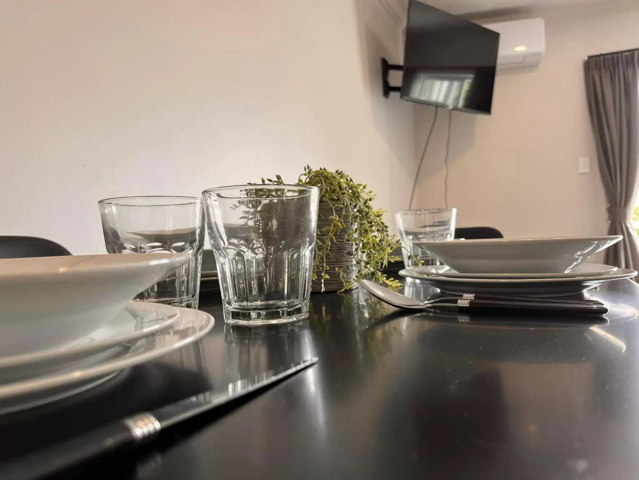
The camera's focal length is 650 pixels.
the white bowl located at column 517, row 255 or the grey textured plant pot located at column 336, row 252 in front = white bowl
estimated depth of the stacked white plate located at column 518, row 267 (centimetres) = 73.7
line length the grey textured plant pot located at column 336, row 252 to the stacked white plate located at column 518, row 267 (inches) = 9.6
